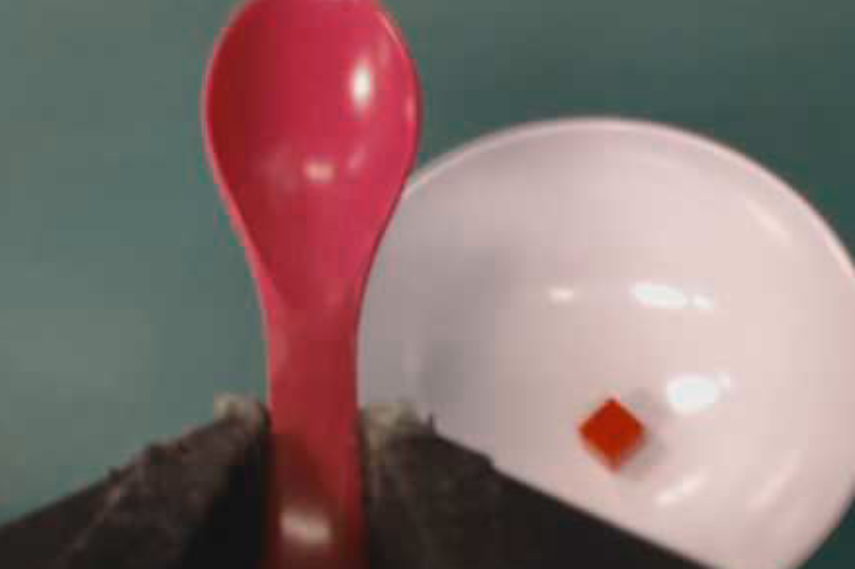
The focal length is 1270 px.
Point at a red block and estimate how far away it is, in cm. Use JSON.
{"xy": [615, 433], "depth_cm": 38.9}
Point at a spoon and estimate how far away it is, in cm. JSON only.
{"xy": [310, 120], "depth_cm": 16.7}
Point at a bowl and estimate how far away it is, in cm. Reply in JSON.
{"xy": [809, 294], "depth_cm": 35.2}
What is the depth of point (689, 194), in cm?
38.4
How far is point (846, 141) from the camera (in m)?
0.432
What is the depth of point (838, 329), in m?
0.341
